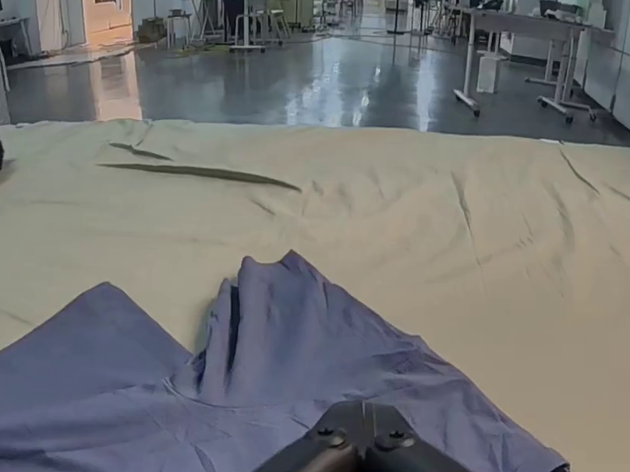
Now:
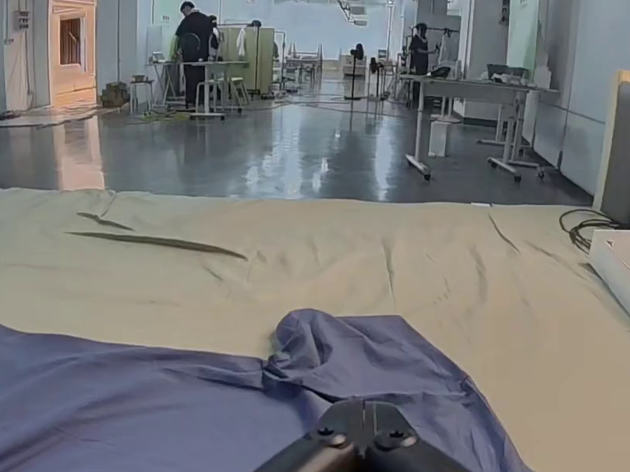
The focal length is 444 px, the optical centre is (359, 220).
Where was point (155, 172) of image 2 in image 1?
[194, 105]
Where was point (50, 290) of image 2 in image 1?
[75, 230]
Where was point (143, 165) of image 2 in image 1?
[182, 98]
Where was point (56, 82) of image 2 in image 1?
[91, 20]
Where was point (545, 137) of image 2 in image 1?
[597, 79]
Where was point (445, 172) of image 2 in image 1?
[494, 109]
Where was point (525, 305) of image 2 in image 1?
[615, 255]
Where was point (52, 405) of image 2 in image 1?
[72, 369]
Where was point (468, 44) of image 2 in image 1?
out of view
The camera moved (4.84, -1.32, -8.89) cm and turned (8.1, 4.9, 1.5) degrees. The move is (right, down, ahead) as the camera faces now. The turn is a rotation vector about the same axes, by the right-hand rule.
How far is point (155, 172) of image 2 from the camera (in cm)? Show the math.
Match in image 1: (194, 105)
Lens distortion: too large to triangulate
Depth ~ 321.7 cm
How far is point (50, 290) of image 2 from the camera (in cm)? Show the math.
Match in image 1: (75, 230)
Lens distortion: too large to triangulate
Depth ~ 58.2 cm
